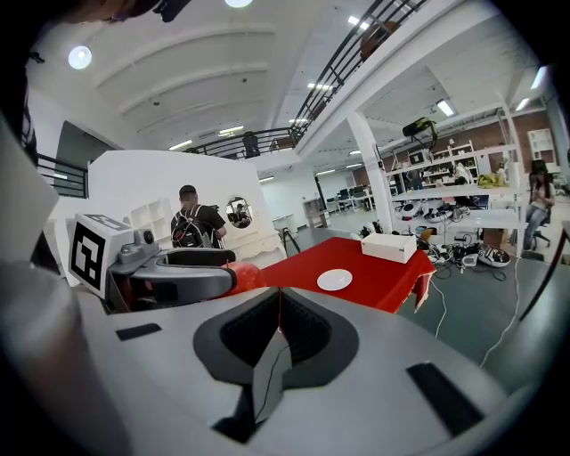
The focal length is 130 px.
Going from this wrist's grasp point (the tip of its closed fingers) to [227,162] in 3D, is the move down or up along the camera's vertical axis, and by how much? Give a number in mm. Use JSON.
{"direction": "up", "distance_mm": 1171}

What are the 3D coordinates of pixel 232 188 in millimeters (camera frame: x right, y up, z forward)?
(-892, 625, 2263)

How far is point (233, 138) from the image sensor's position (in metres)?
3.684

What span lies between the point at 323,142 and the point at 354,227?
2730 millimetres

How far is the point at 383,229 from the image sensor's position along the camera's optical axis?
2.133 metres

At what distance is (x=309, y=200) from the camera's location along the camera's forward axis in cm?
528.7

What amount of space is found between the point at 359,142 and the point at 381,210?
4.143 feet

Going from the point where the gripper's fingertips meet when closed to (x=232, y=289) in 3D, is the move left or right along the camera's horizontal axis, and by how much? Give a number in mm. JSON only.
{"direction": "left", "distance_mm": 48}

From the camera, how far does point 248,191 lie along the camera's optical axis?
92.97 inches

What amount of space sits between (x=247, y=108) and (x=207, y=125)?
2029 millimetres

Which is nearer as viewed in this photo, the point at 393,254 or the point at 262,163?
the point at 393,254

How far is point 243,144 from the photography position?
4101 millimetres

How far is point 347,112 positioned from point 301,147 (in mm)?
1933

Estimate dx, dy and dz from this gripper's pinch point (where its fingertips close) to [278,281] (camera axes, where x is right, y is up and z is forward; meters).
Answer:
(-0.020, -0.266, 0.594)

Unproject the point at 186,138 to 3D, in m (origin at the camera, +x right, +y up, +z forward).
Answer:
(-4.774, 4.209, 5.139)

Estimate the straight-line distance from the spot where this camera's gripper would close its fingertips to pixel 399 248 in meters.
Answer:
0.612

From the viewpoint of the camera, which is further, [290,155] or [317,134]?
[290,155]

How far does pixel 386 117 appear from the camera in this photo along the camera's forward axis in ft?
7.870

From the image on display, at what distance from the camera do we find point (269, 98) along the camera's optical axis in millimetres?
4248

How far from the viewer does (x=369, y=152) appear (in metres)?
1.898

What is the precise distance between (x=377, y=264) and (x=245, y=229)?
210.2 cm

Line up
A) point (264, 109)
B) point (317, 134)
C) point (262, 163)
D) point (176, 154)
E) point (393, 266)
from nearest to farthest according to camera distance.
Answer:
point (393, 266) < point (176, 154) < point (317, 134) < point (262, 163) < point (264, 109)

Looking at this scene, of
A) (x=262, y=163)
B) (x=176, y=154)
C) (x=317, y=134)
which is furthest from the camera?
(x=262, y=163)

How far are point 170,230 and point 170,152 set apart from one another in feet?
4.715

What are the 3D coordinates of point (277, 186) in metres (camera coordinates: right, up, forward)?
(-0.230, 1.450, 5.151)

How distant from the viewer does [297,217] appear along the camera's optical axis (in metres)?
5.318

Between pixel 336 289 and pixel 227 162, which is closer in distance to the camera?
pixel 336 289
